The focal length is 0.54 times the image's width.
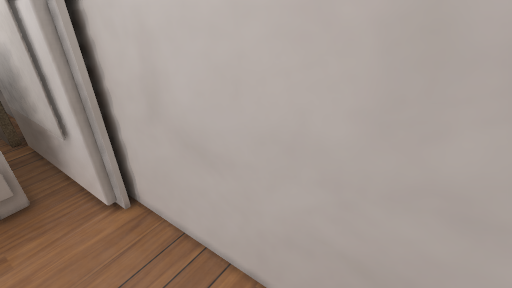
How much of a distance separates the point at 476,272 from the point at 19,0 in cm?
142.8

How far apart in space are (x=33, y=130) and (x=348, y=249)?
1.717 metres

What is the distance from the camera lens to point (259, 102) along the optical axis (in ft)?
2.148

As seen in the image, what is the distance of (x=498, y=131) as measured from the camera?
0.408 metres

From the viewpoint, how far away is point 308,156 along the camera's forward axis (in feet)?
2.086

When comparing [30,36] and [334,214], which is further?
[30,36]

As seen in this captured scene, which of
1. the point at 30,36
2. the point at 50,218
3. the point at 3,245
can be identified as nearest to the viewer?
the point at 30,36

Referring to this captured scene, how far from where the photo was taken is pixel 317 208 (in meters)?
0.688

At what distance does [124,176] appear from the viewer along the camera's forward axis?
1362 mm

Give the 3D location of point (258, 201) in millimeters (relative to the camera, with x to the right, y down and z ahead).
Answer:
(7, 166, 816)

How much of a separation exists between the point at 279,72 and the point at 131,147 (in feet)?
2.728

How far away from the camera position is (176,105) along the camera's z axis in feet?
2.810

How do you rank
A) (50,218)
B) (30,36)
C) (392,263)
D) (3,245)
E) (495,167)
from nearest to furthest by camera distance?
(495,167)
(392,263)
(30,36)
(3,245)
(50,218)

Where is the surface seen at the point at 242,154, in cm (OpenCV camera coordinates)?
(-3.7, 2.9, 77.0)

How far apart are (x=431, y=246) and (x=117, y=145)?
120.0 cm

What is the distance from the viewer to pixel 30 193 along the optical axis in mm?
1459

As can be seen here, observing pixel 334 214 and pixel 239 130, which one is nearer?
pixel 334 214

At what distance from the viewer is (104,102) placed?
3.763 ft

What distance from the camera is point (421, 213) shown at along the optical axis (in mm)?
532

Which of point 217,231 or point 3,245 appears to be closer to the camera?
point 217,231

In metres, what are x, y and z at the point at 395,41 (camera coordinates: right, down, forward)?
(0.215, -0.158, 0.437)

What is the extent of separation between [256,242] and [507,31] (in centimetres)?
78.8

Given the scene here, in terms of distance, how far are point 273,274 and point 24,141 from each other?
1961mm
